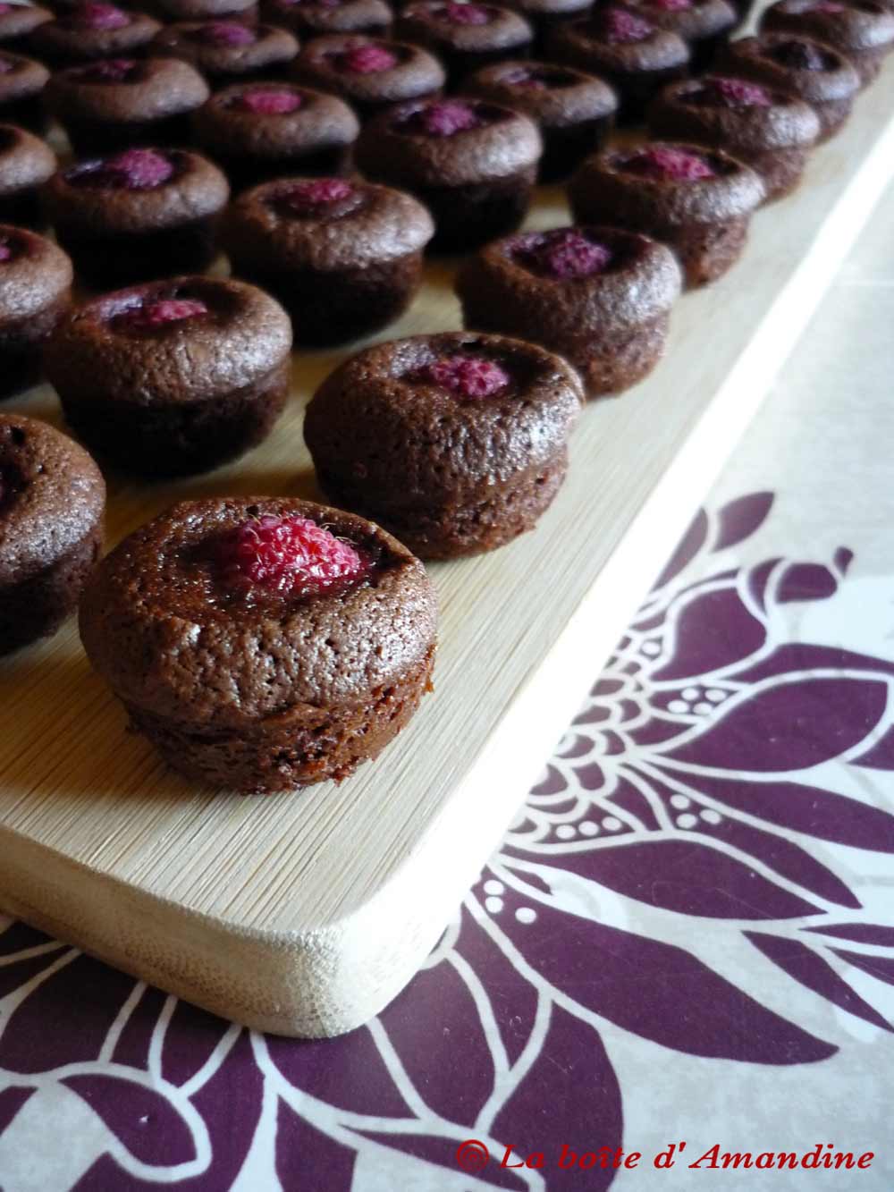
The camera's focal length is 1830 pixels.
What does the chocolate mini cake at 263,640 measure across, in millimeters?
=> That'd be about 44 mm.
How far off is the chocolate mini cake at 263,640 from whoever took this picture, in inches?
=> 8.7 in or so.
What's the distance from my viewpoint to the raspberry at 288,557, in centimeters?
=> The raspberry at 288,557 sits about 23.0 cm away.
